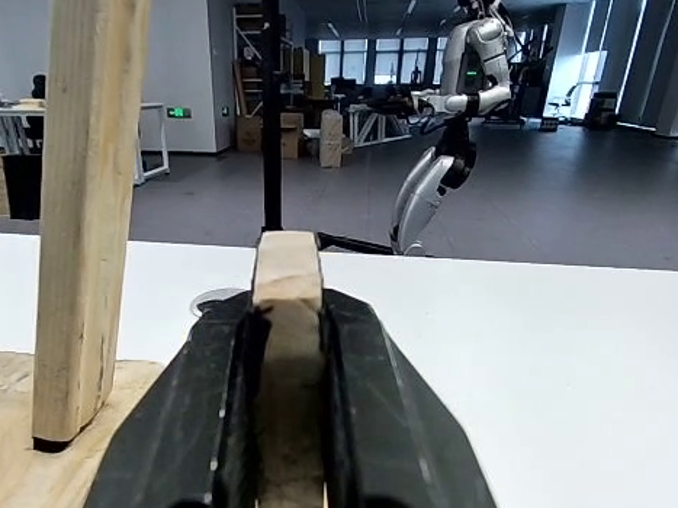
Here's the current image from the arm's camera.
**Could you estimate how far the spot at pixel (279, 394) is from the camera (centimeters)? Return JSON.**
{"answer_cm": 7.7}

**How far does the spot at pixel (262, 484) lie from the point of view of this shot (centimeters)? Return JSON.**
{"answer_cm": 7.9}

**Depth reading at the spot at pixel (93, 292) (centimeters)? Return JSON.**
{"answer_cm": 15.2}

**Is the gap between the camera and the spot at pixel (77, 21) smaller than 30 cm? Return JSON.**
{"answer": true}

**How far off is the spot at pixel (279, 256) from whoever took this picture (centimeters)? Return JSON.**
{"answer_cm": 9.7}

